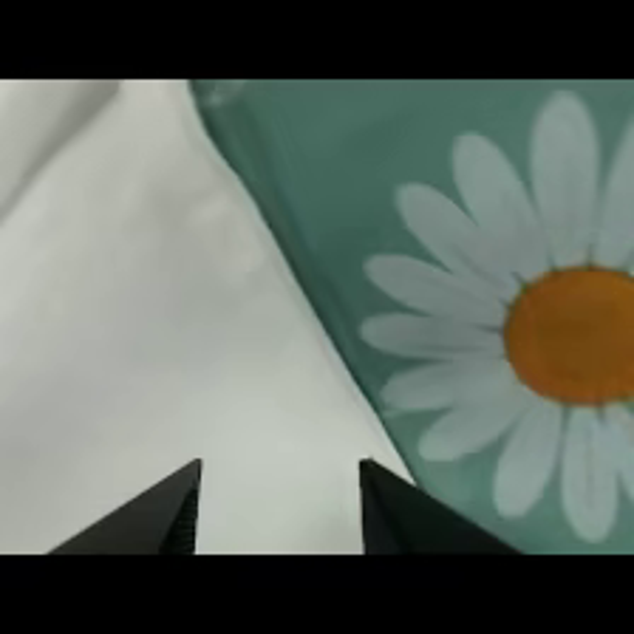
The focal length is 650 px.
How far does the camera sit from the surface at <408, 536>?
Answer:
0.149 metres
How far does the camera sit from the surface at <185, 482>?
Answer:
0.173 metres
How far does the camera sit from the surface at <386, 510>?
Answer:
0.164 metres
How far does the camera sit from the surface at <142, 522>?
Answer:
0.146 metres
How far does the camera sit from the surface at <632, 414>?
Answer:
0.175 metres
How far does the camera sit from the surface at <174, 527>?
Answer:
0.157 metres
